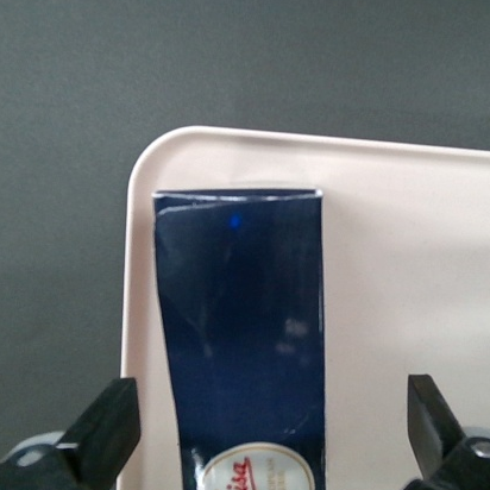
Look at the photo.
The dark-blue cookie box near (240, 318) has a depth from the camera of 13 cm.
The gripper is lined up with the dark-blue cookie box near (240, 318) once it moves 1 cm to the left and 3 cm up.
